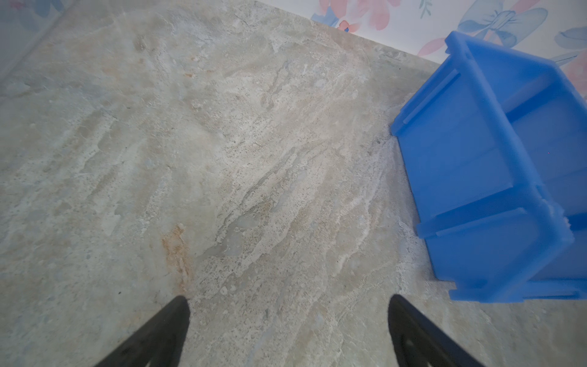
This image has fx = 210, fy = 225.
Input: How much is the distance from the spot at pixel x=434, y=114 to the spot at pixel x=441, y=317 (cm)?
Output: 20.5 centimetres.
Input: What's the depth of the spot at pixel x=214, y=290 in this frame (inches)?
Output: 7.0 inches.
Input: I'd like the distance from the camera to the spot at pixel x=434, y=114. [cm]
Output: 23.6 centimetres.
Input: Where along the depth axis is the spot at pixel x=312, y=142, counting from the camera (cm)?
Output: 26.5 centimetres.
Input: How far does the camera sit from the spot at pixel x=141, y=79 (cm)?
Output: 24.6 centimetres.
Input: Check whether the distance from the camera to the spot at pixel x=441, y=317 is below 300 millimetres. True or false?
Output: True.
